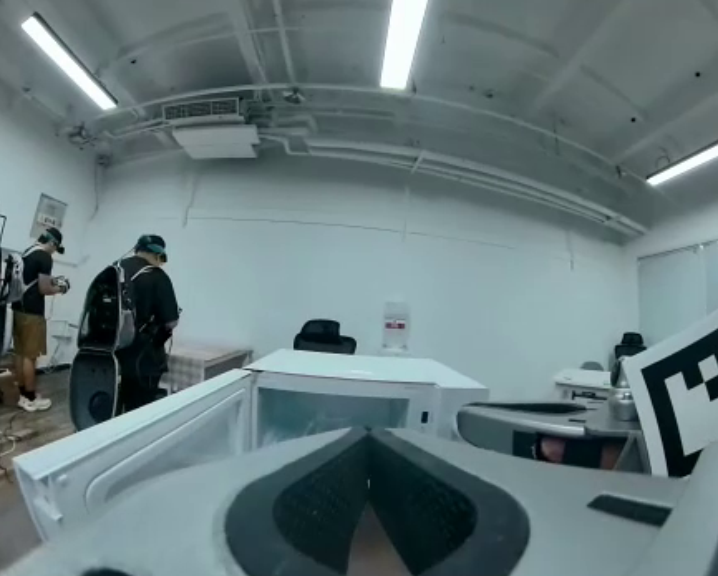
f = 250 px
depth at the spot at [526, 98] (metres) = 2.24
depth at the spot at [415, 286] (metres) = 2.66
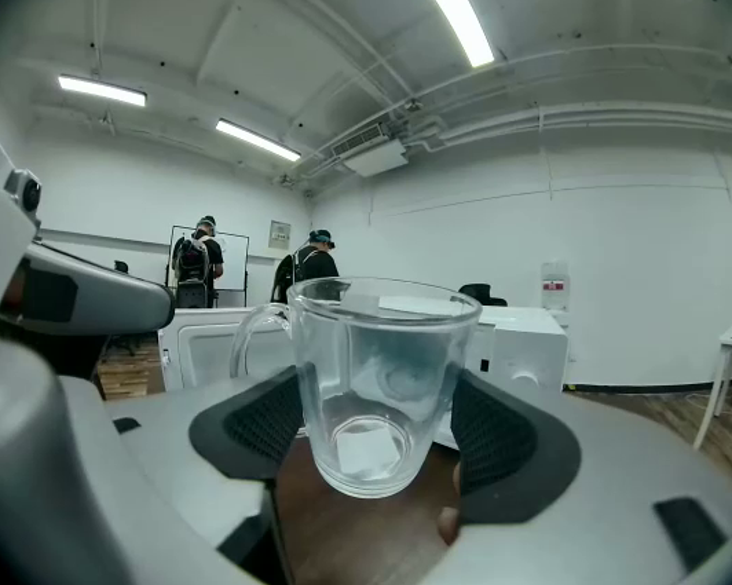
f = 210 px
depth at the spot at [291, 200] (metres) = 4.12
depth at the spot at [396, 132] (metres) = 2.28
